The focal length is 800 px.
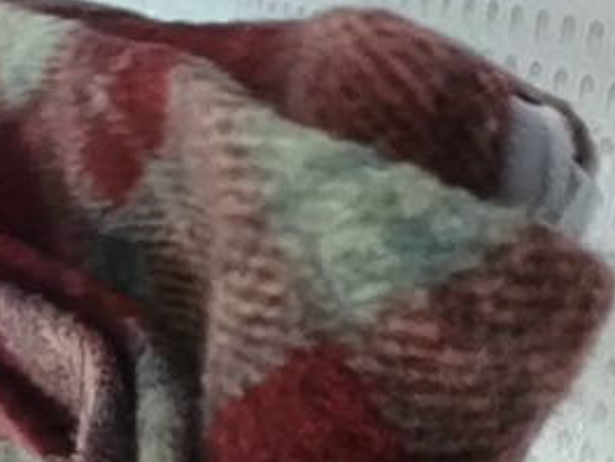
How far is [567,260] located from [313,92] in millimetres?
35

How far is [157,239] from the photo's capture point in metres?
0.108

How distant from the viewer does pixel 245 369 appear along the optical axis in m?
0.085

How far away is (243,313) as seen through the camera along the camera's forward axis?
0.285 feet

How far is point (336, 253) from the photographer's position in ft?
0.271

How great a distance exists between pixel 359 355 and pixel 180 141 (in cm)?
4.1

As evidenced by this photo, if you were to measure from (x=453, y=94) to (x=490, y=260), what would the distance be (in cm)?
2.0

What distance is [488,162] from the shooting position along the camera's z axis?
0.278ft

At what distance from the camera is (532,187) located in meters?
0.085

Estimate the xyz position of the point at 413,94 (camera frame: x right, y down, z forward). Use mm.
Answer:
(12, -15, 87)

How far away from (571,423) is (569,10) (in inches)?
5.18

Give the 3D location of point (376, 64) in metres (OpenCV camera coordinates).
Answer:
(0.008, -0.019, 0.089)

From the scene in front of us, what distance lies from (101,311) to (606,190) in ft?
0.549

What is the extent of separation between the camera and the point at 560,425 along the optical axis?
0.257m

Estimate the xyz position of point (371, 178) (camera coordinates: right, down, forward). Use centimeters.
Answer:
(0.7, -0.5, 8.3)

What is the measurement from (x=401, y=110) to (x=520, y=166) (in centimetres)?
1.4

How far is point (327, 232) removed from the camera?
0.275 feet

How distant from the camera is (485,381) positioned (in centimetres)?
7.6
